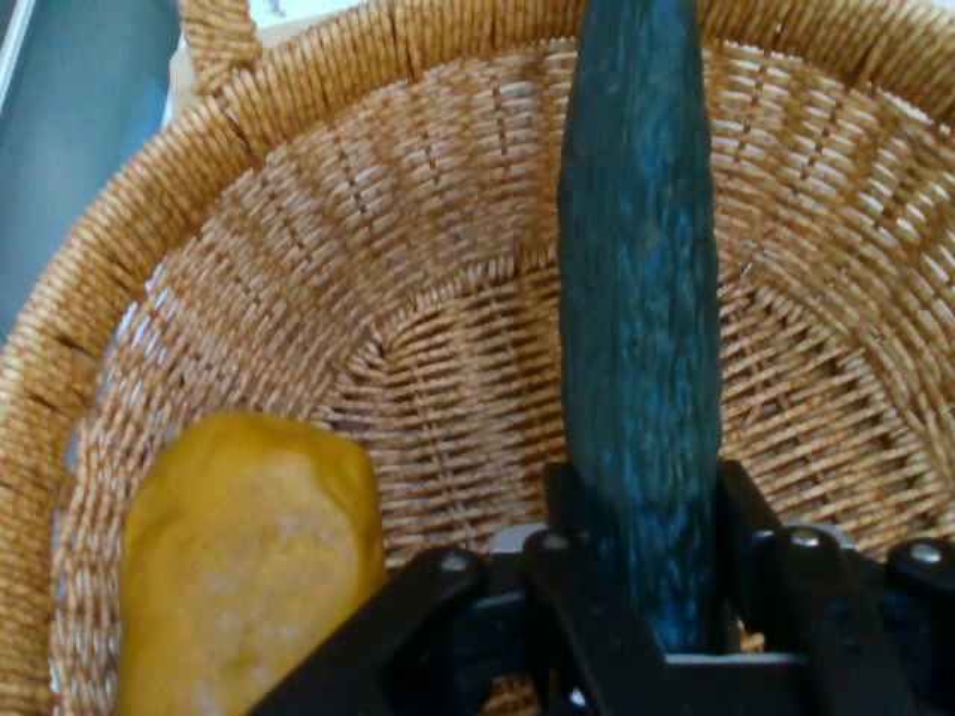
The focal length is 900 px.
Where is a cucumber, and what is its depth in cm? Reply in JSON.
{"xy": [639, 300], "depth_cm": 16.1}
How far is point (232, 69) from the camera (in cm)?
22.3
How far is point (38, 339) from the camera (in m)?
0.208
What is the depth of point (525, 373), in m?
0.259
